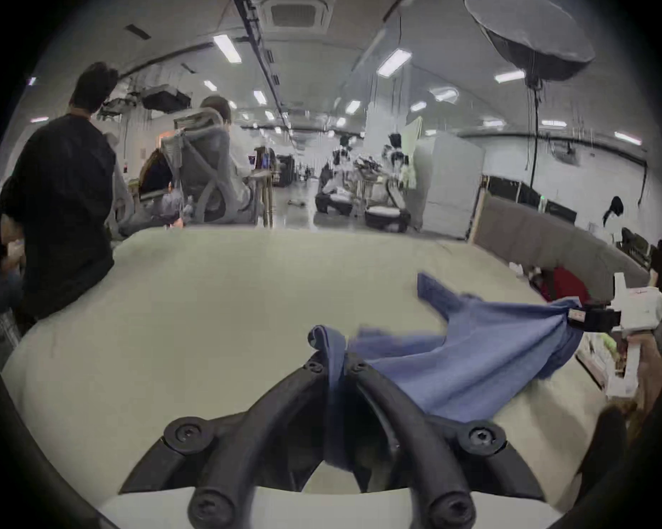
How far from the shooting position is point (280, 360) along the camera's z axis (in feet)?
0.91

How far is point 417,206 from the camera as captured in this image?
3170 mm

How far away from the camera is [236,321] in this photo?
33.8 cm

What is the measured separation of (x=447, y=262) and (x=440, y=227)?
9.089ft

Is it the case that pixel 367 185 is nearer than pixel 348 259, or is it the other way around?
pixel 348 259

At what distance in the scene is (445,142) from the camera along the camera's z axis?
8.008 feet

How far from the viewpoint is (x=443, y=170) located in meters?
2.65

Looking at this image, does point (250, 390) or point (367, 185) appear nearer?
point (250, 390)

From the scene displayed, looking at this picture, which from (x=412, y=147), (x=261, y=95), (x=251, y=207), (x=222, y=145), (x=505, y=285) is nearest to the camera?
(x=505, y=285)

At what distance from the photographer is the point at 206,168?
84.2 cm

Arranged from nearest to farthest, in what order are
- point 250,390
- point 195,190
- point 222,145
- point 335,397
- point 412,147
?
point 335,397, point 250,390, point 222,145, point 195,190, point 412,147

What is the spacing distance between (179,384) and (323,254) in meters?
0.54

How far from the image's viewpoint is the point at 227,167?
34.93 inches

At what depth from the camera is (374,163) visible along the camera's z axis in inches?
102.71

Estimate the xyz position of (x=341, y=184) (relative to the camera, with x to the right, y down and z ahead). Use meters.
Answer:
(0.208, -1.597, 3.818)

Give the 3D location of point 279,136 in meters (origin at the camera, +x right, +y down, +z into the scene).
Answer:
(-1.836, -4.525, 6.130)

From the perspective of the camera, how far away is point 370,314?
404 millimetres

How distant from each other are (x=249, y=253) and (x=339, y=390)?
59.8 centimetres

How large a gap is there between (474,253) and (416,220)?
97.62 inches

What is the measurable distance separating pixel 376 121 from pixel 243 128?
4.58 meters

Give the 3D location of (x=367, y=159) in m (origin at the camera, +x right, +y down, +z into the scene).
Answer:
(0.517, -1.499, 2.616)

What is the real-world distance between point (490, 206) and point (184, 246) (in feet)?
5.09
